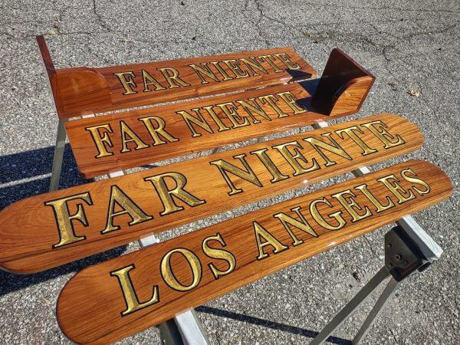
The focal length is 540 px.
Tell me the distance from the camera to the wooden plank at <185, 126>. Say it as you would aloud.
Six feet.

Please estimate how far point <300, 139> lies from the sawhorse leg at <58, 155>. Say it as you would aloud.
Three feet.

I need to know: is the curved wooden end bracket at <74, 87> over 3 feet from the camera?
Yep.

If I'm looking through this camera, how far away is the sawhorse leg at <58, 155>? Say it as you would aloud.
Seven feet.

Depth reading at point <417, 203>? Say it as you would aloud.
Six feet.

